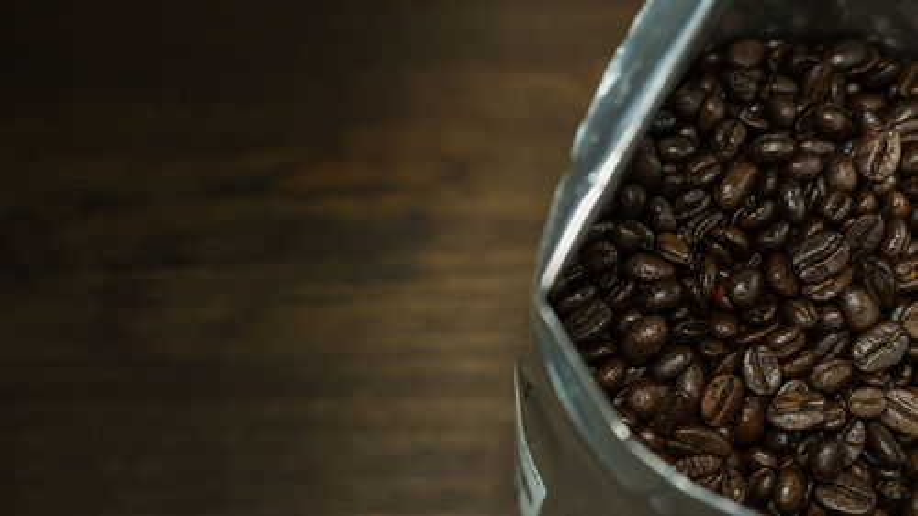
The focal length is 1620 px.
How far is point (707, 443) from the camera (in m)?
0.323
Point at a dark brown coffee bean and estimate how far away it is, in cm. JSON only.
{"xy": [797, 410], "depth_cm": 32.6}
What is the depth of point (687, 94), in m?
0.348
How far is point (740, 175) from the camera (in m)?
0.342
